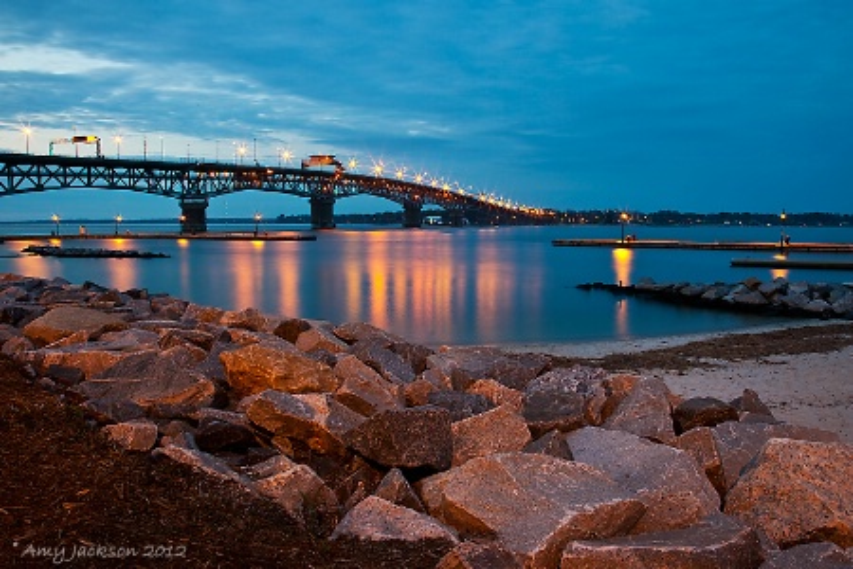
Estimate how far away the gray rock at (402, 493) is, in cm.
494.3
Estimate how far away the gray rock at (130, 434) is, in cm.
517.2
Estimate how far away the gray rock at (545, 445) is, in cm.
576.6
